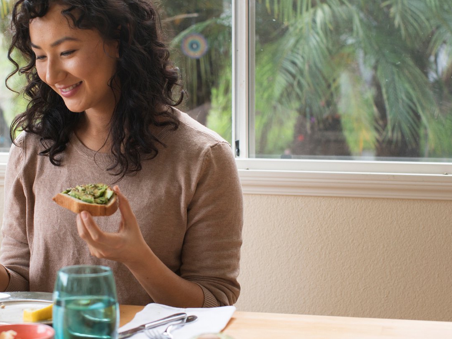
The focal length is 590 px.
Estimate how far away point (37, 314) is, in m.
0.965
